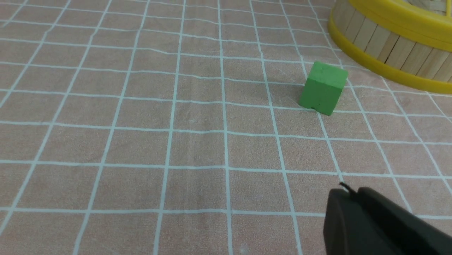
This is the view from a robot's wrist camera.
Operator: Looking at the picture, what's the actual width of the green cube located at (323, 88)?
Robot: My estimate is 3.5 centimetres.
